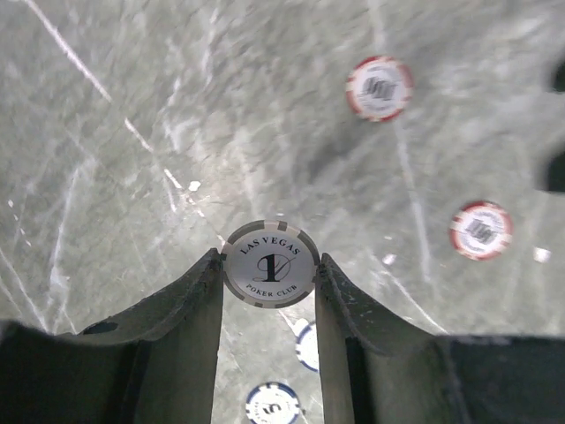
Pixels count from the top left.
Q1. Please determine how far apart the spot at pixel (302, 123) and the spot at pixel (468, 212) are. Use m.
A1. ~0.127 m

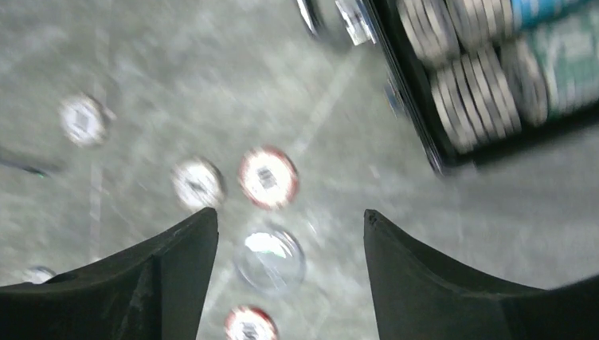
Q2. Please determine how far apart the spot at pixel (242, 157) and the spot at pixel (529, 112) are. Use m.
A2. ~0.169 m

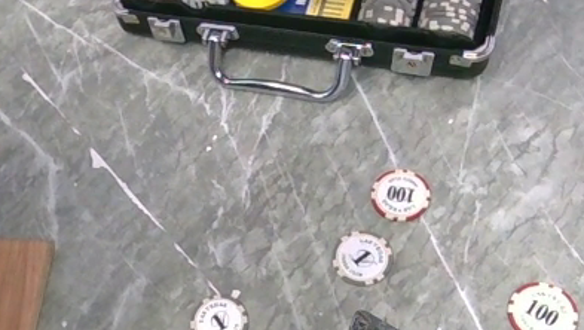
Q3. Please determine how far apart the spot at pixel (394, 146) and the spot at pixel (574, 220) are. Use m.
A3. ~0.128 m

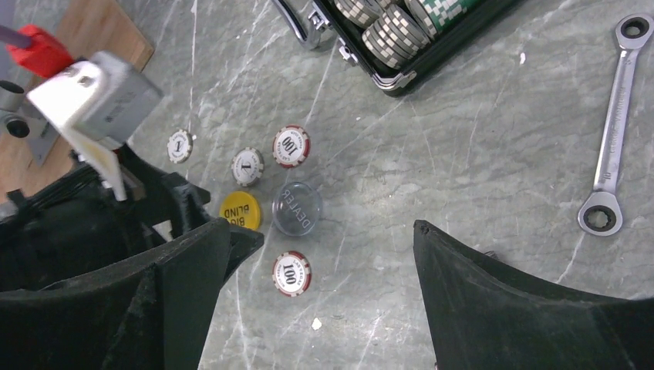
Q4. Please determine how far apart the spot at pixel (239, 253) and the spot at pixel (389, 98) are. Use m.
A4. ~0.176 m

